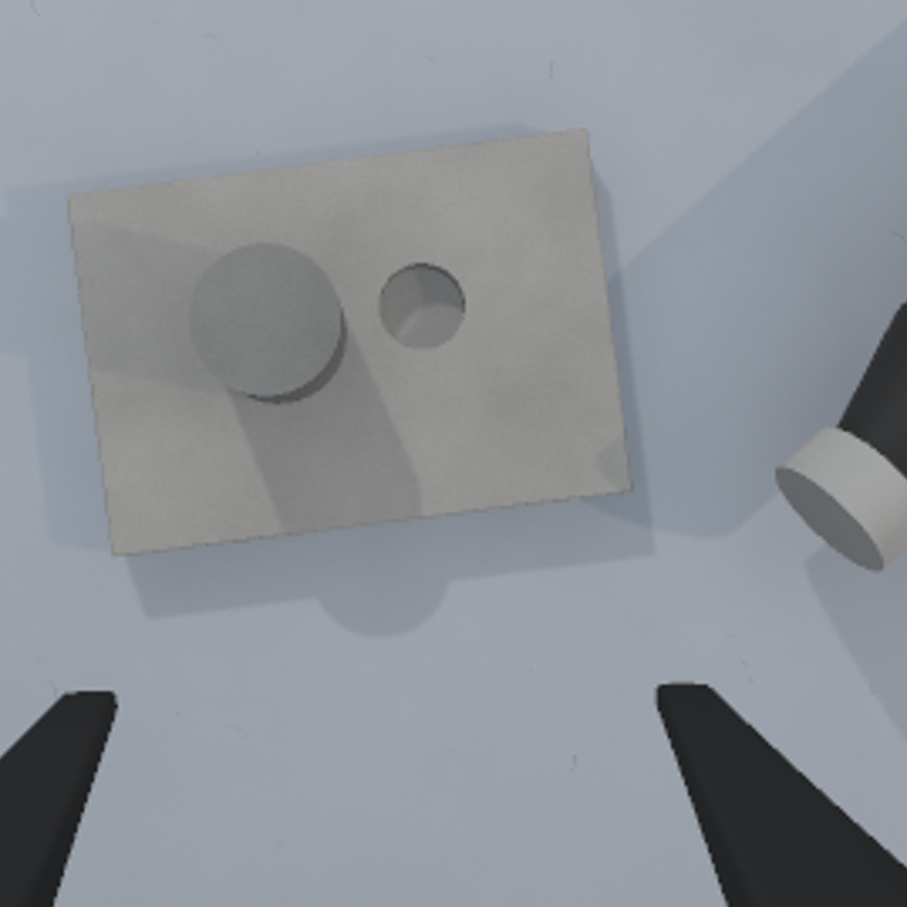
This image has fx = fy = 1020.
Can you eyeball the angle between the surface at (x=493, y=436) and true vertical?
~90°

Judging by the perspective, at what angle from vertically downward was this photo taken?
~4°

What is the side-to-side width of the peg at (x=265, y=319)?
~3 cm

